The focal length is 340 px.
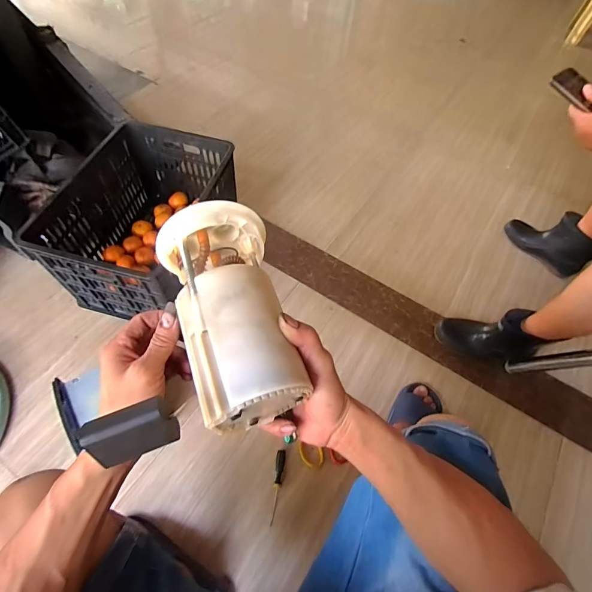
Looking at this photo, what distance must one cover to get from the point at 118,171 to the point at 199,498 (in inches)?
34.71

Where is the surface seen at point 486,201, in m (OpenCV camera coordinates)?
(0.707, -0.353, 1.272)

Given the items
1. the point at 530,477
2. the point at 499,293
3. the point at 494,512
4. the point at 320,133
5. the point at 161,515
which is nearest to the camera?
the point at 494,512

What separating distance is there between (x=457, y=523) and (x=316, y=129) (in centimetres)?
147.7

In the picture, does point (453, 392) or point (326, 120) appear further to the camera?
point (326, 120)

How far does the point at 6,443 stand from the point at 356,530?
30.62 inches

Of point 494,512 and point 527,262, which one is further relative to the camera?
point 527,262

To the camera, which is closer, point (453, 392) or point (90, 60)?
point (453, 392)

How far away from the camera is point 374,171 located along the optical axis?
1335mm

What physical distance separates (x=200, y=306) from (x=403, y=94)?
1740 millimetres

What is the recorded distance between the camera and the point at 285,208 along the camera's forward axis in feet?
3.930

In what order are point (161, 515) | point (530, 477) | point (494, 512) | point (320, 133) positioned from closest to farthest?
point (494, 512) < point (161, 515) < point (530, 477) < point (320, 133)

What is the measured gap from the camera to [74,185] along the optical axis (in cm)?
84.4

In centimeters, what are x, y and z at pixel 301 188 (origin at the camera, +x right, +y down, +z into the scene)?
(1.9, -39.7, 126.4)

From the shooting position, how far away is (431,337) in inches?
38.34

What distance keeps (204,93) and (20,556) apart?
1821 millimetres

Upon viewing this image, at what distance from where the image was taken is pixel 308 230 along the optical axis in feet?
3.823

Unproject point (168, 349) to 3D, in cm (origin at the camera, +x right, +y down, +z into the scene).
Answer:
(-12.4, 5.2, 33.4)

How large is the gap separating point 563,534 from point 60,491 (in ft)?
3.133

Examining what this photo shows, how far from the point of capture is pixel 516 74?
1770 mm

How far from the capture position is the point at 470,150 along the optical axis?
141.2 cm

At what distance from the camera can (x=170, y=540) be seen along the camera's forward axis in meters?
0.681

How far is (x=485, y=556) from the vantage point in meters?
0.293
